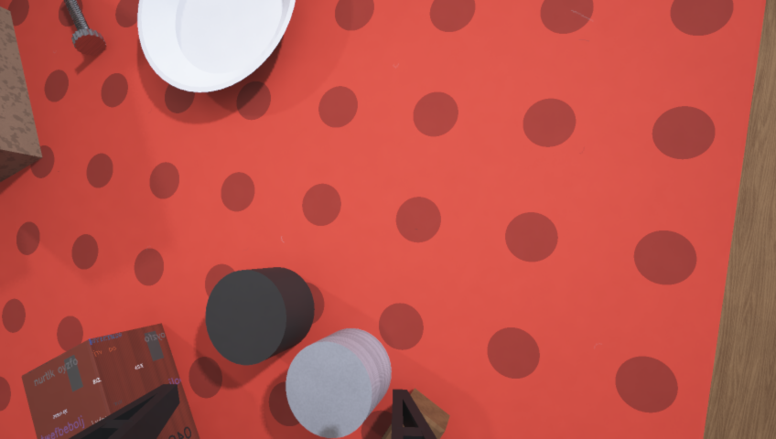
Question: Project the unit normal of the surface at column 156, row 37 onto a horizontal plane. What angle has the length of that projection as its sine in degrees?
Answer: 44°.

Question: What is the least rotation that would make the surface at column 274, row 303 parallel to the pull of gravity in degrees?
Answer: 90°.

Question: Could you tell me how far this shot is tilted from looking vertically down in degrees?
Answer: 17°.

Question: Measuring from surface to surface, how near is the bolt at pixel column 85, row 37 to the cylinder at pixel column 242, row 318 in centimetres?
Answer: 15.6 cm.

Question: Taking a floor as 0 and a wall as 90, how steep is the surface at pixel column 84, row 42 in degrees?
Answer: 90°.

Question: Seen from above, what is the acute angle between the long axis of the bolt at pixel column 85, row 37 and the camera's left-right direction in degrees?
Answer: 59°.

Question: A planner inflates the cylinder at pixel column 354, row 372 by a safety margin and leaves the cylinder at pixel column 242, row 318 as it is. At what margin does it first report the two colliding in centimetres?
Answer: 0.8 cm.

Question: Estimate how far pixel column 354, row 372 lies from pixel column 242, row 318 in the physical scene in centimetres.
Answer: 5.1 cm.

